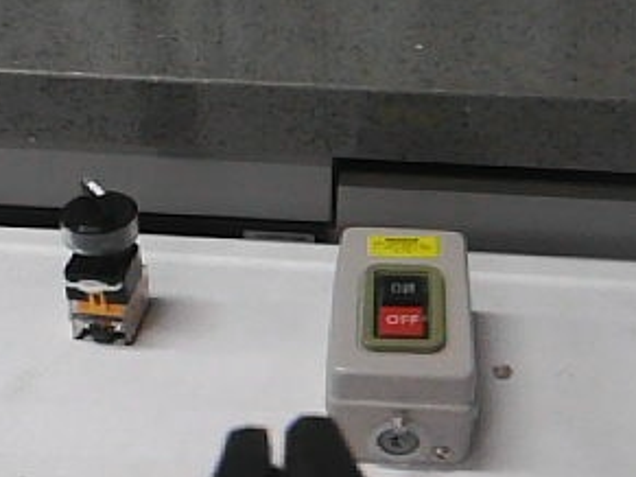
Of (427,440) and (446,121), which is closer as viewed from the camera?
(427,440)

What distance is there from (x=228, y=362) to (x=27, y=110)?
0.544 ft

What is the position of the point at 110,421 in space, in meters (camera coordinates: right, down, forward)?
(-0.089, 0.078, 0.462)

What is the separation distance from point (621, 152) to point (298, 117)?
0.510ft

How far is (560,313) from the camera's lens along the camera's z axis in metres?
0.527

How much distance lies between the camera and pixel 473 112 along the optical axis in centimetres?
51.5

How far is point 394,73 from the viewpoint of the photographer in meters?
0.529

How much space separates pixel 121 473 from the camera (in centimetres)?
43.9

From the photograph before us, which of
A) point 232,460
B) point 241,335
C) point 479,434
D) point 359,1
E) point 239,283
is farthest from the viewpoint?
point 359,1

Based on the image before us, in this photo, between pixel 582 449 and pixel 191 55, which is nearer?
pixel 582 449

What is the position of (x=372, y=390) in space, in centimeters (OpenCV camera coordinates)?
(2.1, 5.9, 42.2)

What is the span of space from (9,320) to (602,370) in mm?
279

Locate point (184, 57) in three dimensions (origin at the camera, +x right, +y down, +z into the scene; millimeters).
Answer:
(-68, -91, 541)

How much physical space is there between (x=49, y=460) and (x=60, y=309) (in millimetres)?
100

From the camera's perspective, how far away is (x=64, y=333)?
50.9 centimetres

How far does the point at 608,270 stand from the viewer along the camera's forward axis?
558 millimetres

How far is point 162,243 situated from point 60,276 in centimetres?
5.7

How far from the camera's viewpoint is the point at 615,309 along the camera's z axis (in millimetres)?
531

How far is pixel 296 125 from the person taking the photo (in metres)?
0.528

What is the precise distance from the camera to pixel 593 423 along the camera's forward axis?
18.38 inches

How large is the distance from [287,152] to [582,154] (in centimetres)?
14.3

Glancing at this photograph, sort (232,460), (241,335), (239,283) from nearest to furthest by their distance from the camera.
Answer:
1. (232,460)
2. (241,335)
3. (239,283)

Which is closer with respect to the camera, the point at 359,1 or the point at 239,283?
the point at 239,283
